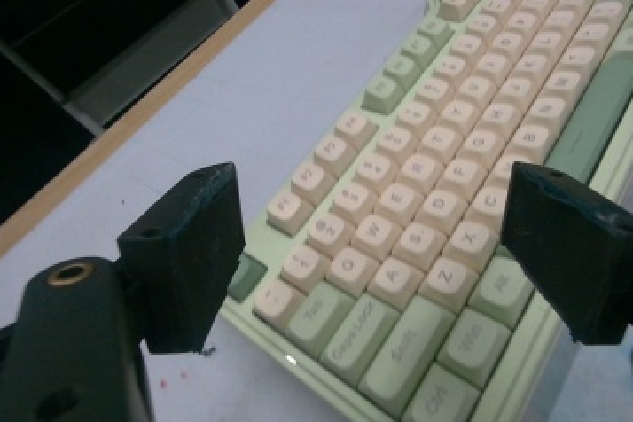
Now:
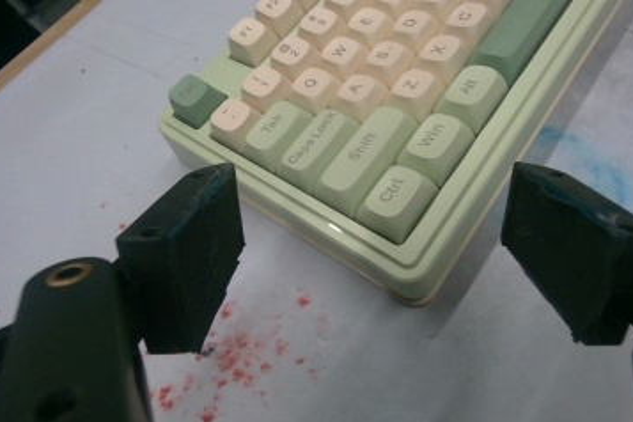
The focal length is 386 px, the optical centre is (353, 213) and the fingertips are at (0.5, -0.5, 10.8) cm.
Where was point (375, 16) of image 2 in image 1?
[404, 193]
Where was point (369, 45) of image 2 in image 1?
[401, 223]
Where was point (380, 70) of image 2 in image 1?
[415, 255]
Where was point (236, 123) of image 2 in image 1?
[279, 307]
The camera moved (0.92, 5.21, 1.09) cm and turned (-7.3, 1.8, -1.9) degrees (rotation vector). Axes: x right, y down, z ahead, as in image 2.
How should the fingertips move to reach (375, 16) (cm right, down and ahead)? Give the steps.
Match in image 1: (404, 193)
Lens distortion: small
Without the rotation = (404, 193) rotated by (7.3, -1.8, 1.9) degrees = (394, 145)
Shift in y = 145 - 16 = 129 px
Pixels from centre = 145 - 213 = -68 px
Depth = (focal length * move down - pixels from centre * move ahead) / shift = (386 * 5.21 - (-68) * 1.09) / 129 = (2011.06 - (-74.12)) / 129 = 2085.18 / 129 = 16.2 cm
Right of the camera = (x - centre x) * depth / focal length = (375 - 353) * 16.2 / 386 = 0.9 cm
Down from the camera = (y - centre y) * depth / focal length = (16 - 213) * 16.2 / 386 = -8.3 cm
From the fingertips = (right, down, depth) - fingertips = (0.9, -8.3, 16.2) - (0.5, -0.5, 10.8) = (0.4, -7.8, 5.4) cm
Is that point where the fingertips would close? no
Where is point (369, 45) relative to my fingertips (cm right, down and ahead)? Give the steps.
Match in image 1: (401, 223)
Lens distortion: small
Without the rotation = (401, 223) rotated by (7.3, -1.8, 1.9) degrees = (389, 175)
Shift in y = 175 - 45 = 130 px
Pixels from centre = 175 - 213 = -38 px
Depth = (focal length * move down - pixels from centre * move ahead) / shift = (386 * 5.21 - (-38) * 1.09) / 130 = (2011.06 - (-41.42)) / 130 = 2052.48 / 130 = 15.8 cm
Right of the camera = (x - centre x) * depth / focal length = (369 - 353) * 15.8 / 386 = 0.7 cm
Down from the camera = (y - centre y) * depth / focal length = (45 - 213) * 15.8 / 386 = -6.9 cm
From the fingertips = (right, down, depth) - fingertips = (0.7, -6.9, 15.8) - (0.5, -0.5, 10.8) = (0.2, -6.4, 5.0) cm
Is that point where the fingertips would close? no
